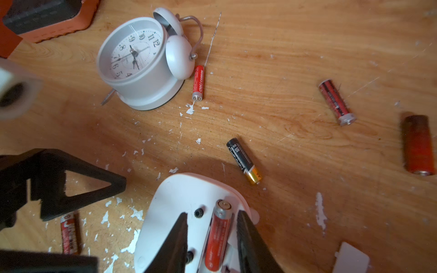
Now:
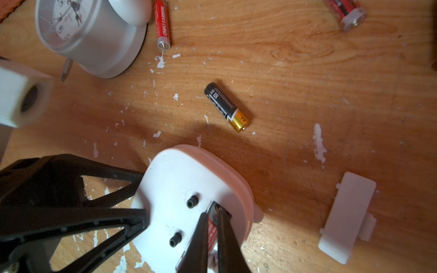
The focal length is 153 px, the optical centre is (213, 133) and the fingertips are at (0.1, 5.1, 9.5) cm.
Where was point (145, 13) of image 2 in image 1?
[189, 72]
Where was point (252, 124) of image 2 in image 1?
[264, 180]
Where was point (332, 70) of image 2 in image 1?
[332, 152]
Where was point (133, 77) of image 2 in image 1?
[162, 114]
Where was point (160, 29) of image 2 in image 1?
[197, 85]
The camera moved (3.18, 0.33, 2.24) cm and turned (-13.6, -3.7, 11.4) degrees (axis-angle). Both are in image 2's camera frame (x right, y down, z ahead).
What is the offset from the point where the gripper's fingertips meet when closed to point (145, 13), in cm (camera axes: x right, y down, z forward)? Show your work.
Same point in image 1: (189, 72)
Lens distortion: small
Corrected for the turn = (189, 72) rotated by (13.6, 3.7, -11.4) degrees = (180, 32)
Shift in x = 180 - 145 = 35 px
Pixels from centre = 180 - 213 = -33 px
Depth = (focal length · move right - pixels from centre · move ahead) / shift = (153 · 3.18 - (-33) · 2.24) / 35 = (486.54 - (-73.92)) / 35 = 560.46 / 35 = 16.0 cm
Right of the camera ≈ -7.1 cm
Down from the camera ≈ -11.7 cm
Offset = (right, down, depth) - fingertips = (-7.1, -11.7, 16.0) - (0.1, 5.1, 9.5) = (-7.2, -16.8, 6.5) cm
If I closed now, would that point be between the fingertips? no
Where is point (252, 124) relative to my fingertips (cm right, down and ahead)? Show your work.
Same point in image 1: (264, 180)
Lens distortion: small
Corrected for the turn = (264, 180) rotated by (13.6, 3.7, -11.4) degrees = (278, 132)
Shift in x = 278 - 252 = 26 px
Pixels from centre = 278 - 213 = 65 px
Depth = (focal length · move right - pixels from centre · move ahead) / shift = (153 · 3.18 - 65 · 2.24) / 26 = (486.54 - 145.6) / 26 = 340.94 / 26 = 13.1 cm
Right of the camera = (x - centre x) · depth / focal length = (252 - 213) · 13.1 / 153 = 3.3 cm
Down from the camera = (y - centre y) · depth / focal length = (124 - 133) · 13.1 / 153 = -0.8 cm
Offset = (right, down, depth) - fingertips = (3.3, -0.8, 13.1) - (0.1, 5.1, 9.5) = (3.2, -5.9, 3.6) cm
If I closed now, would that point be between the fingertips? no
